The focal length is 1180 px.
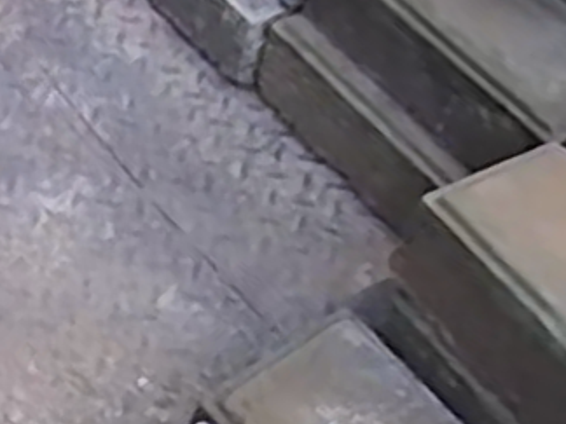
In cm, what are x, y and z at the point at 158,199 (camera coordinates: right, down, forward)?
(-8.2, -0.8, 76.7)

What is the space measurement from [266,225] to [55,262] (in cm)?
14.2

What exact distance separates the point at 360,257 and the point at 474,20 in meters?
0.162

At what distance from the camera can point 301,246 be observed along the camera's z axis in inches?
29.88

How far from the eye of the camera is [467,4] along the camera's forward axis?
760 millimetres

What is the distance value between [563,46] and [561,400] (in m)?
0.268

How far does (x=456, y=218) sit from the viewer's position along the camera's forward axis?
600 mm

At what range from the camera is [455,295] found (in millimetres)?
605

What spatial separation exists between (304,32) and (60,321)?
0.261 m

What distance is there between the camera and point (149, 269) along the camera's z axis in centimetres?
72.7

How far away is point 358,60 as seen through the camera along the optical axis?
775mm

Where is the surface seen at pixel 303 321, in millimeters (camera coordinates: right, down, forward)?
(11, 65, 707)

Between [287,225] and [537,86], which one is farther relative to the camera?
[287,225]

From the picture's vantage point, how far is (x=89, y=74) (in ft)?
2.694

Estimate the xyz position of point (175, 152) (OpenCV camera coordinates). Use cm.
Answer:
(-7.4, -4.1, 80.4)

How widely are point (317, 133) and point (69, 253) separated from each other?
189 millimetres

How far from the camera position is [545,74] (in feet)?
2.322

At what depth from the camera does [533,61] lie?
708 mm

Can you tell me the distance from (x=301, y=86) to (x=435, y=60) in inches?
3.93

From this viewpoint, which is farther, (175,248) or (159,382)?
(175,248)
